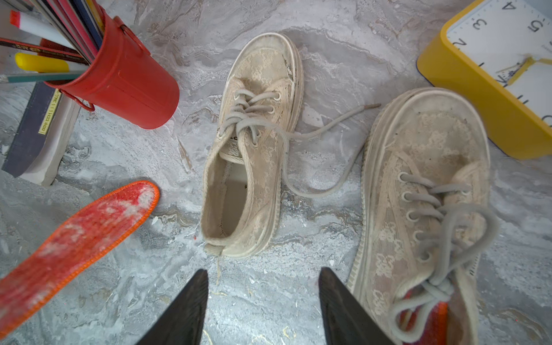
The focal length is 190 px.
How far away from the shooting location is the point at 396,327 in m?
0.127

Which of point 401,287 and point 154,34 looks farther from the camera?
point 154,34

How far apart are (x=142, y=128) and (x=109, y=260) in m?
0.191

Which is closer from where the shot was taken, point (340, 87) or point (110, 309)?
point (340, 87)

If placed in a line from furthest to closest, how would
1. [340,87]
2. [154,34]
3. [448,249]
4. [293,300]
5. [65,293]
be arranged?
[154,34], [65,293], [340,87], [293,300], [448,249]

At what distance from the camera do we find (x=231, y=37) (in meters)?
0.304

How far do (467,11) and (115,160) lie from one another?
0.480 metres

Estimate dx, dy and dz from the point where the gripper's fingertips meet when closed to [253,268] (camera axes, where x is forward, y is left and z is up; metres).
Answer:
(0.139, 0.015, -0.060)

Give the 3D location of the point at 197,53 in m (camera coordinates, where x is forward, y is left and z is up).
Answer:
(0.314, 0.110, 0.177)

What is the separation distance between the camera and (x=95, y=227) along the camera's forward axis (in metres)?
0.274

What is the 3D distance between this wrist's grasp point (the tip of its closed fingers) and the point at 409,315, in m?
0.115

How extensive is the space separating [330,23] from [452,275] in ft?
0.965

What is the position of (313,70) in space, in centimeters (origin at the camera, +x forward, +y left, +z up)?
(26.2, -6.7, 12.6)

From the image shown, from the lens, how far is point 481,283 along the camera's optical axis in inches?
7.23

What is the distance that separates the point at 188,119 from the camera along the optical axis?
295 mm

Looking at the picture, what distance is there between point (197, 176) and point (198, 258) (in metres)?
0.103

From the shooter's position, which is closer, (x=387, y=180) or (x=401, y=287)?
(x=401, y=287)

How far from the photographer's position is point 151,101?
0.863 ft

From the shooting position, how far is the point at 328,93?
0.251 meters

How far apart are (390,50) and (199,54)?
276 millimetres

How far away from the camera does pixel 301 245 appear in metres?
0.226

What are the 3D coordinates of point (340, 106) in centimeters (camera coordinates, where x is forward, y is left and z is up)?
(24.5, -9.6, 7.5)

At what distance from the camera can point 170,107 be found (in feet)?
0.963

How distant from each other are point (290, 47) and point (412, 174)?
0.175 m

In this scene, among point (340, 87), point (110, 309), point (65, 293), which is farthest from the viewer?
point (65, 293)

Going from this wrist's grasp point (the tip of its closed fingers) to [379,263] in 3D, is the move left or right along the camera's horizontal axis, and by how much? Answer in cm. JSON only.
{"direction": "right", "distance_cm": 9.4}

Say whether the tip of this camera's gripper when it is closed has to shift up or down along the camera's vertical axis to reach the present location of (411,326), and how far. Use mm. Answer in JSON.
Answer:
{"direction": "down", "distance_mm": 47}
